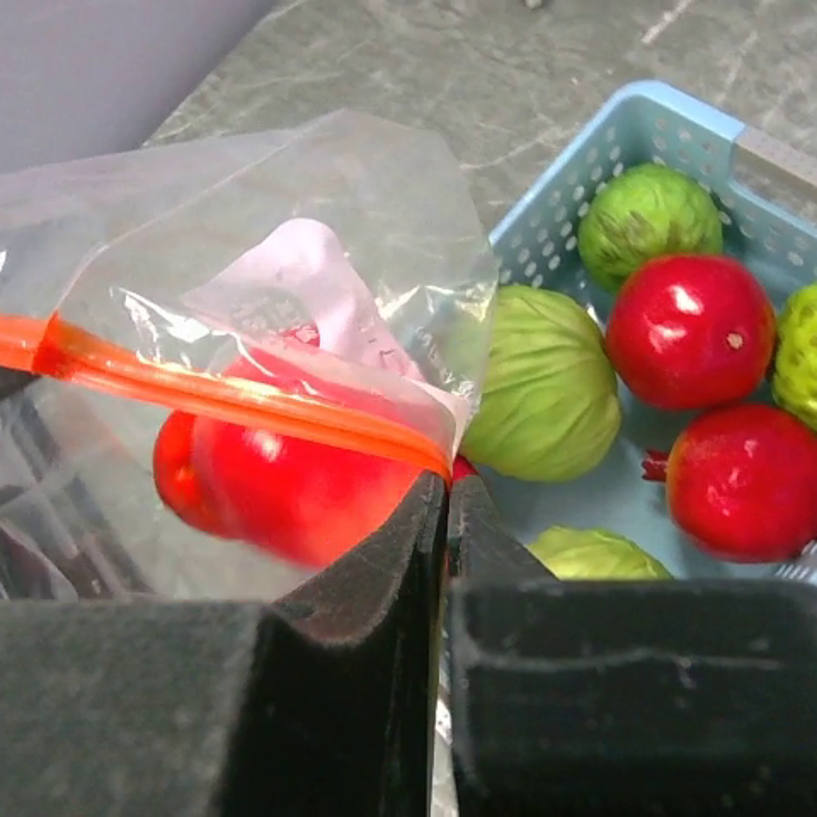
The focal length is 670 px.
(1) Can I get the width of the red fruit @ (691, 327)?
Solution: 7cm
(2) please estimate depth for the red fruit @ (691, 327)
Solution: 29cm
